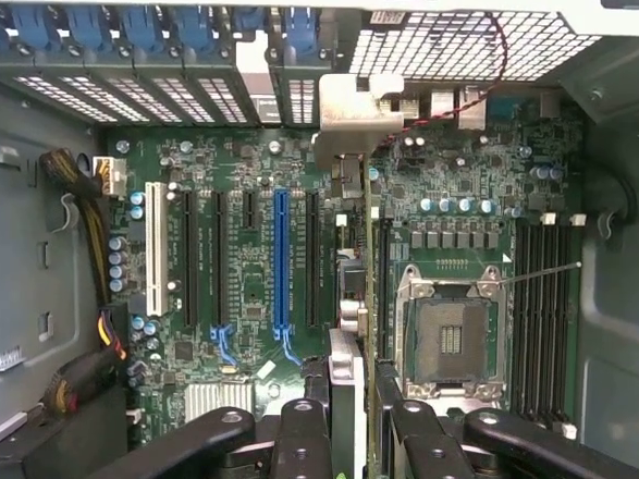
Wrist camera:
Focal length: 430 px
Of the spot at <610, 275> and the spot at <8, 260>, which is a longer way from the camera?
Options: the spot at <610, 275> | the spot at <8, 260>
the spot at <610, 275>
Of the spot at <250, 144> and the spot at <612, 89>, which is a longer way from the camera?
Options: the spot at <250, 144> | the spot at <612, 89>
the spot at <250, 144>
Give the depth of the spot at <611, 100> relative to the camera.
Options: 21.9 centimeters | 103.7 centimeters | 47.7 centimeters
21.9 centimeters
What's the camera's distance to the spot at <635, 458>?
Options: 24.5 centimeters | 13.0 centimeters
24.5 centimeters
